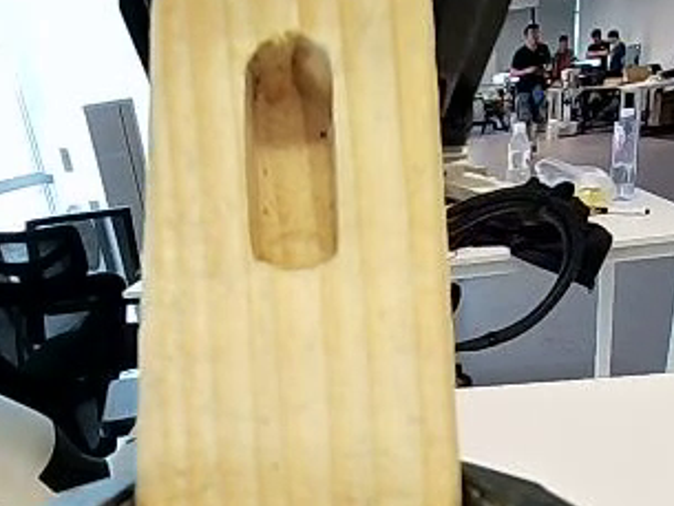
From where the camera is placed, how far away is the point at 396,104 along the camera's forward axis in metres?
0.094

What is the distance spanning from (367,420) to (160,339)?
1.12 inches

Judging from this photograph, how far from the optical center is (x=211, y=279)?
8.6 cm

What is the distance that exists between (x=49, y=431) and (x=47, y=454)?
14mm

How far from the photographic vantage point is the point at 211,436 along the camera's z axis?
7.9 centimetres

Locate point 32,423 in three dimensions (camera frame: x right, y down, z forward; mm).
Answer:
(-166, 91, 351)

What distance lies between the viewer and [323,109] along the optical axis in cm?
9.8

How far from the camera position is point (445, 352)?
3.26 inches

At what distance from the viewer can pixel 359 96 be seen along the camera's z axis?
0.308 feet

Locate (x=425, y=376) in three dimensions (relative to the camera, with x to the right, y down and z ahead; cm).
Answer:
(1.1, 1.5, 8.1)

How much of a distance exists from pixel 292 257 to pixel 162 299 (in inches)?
0.71

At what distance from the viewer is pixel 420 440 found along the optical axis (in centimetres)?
7.8

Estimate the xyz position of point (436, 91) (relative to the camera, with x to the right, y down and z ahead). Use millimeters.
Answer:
(13, -20, 95)

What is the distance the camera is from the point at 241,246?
0.088 metres

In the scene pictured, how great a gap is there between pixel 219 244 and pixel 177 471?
29 millimetres

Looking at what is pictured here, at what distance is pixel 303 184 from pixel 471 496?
0.154 ft

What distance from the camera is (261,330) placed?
0.084 metres
